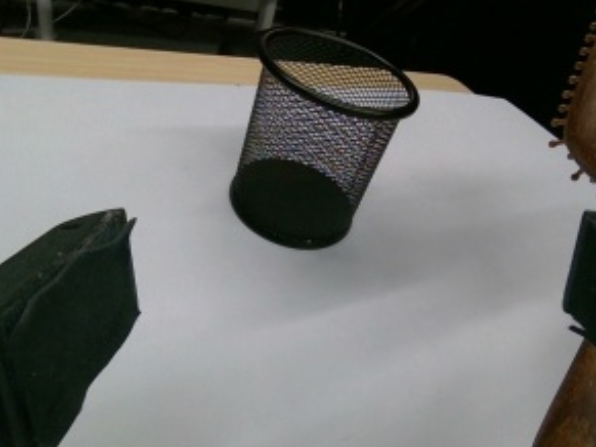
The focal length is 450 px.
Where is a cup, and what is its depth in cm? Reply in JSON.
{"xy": [322, 167], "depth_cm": 23.2}
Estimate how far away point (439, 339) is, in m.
0.252
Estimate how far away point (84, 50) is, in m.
0.390
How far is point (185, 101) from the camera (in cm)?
34.1
